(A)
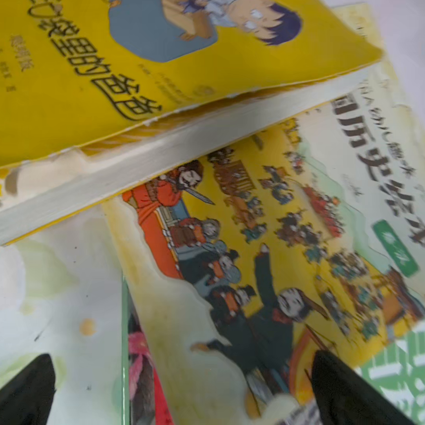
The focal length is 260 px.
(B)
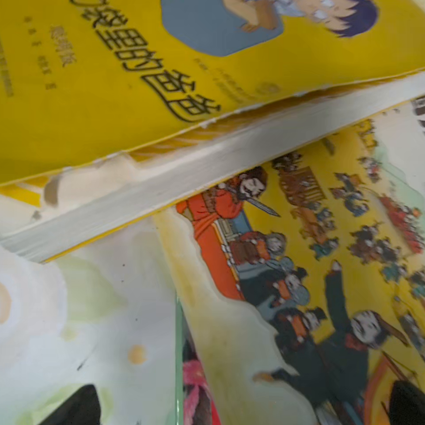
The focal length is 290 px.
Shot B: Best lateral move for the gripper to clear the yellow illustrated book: right.
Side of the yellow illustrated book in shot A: left.
